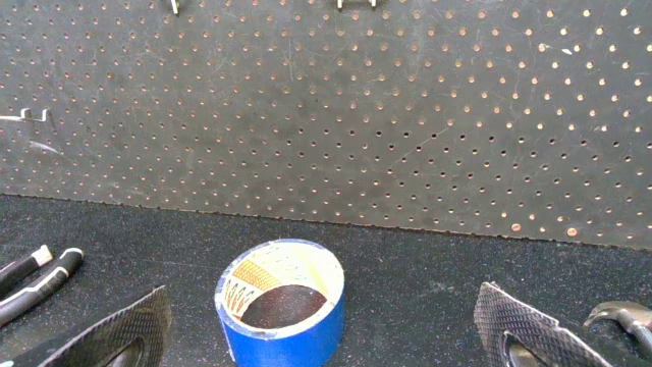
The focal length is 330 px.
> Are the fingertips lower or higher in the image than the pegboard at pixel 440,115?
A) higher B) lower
B)
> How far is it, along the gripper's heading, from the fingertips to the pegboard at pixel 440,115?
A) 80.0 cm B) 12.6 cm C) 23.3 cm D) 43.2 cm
C)
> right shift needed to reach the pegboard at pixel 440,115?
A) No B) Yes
B)
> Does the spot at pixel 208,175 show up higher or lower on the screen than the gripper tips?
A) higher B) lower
A)
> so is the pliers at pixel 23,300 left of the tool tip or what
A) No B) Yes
B)
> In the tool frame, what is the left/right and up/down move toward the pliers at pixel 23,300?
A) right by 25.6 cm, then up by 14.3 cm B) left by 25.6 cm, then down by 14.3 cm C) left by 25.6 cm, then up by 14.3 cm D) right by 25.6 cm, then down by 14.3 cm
B)
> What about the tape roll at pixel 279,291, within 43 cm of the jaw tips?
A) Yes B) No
A)
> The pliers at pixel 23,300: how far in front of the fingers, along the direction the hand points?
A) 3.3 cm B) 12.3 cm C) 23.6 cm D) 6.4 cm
B)
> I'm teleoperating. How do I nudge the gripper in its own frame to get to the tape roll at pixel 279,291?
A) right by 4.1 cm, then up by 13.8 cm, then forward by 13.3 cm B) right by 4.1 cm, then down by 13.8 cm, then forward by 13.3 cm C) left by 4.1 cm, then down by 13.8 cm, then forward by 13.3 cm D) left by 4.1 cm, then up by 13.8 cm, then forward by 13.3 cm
C)
